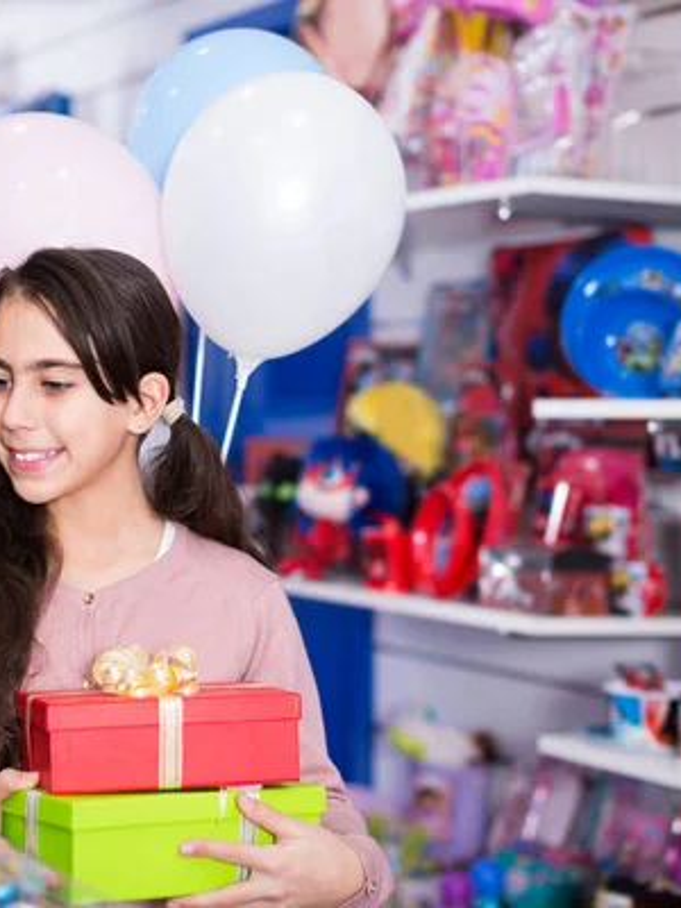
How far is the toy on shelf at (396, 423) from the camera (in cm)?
358.4
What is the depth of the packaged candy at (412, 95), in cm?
323.4
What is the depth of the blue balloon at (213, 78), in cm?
263.1
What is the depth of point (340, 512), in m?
3.602
